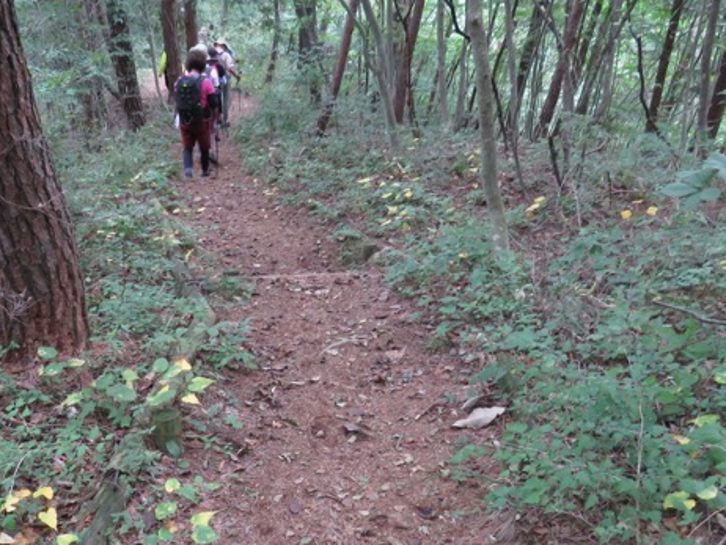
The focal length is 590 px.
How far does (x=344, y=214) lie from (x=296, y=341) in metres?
3.29

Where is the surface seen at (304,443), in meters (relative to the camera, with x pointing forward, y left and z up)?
(3.97, 0.42, -1.21)

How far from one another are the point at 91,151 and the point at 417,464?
8.58m

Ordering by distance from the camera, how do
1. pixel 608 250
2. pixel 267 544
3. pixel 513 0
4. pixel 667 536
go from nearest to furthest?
pixel 667 536
pixel 267 544
pixel 608 250
pixel 513 0

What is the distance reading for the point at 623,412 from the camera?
10.6ft

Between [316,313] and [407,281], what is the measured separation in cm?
99

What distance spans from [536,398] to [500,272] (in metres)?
1.91

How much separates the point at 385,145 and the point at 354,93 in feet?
15.5

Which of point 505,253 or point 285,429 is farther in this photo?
point 505,253

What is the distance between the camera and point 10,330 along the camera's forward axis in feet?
12.8

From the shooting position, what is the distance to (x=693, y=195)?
2.78 metres

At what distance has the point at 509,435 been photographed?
3533 mm

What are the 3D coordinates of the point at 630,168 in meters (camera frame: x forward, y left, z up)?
(7.25, -2.94, 1.11)

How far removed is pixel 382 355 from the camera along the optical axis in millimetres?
5059

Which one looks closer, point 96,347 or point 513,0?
point 96,347

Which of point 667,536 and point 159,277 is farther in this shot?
point 159,277

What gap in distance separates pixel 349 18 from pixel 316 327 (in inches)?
280

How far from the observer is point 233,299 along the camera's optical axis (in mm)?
5773

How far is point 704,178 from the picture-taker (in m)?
2.74

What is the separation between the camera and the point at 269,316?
220 inches

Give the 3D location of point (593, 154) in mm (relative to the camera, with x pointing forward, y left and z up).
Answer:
(7797, -2727, 1372)

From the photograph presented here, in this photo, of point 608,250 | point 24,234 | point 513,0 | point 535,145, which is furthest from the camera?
point 513,0

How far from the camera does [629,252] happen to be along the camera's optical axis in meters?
5.11
